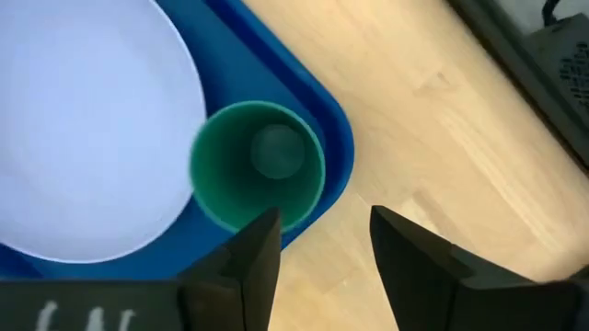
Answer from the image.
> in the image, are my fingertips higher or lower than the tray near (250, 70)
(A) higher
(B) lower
B
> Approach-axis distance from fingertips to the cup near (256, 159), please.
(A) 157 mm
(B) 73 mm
A
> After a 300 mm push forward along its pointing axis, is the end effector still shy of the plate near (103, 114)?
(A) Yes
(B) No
B
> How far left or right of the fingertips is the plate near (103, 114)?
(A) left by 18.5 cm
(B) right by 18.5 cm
A
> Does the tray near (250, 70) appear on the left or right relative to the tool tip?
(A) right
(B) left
B
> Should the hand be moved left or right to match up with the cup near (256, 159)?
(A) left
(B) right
A
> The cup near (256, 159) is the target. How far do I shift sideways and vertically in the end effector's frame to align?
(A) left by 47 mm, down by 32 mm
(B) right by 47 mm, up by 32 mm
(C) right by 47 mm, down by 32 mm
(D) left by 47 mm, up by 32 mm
A
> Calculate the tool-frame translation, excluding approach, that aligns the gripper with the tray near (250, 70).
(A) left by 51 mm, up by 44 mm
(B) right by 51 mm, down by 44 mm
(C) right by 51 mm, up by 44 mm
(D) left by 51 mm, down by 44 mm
A
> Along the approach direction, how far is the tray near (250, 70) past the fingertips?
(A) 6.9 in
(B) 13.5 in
A
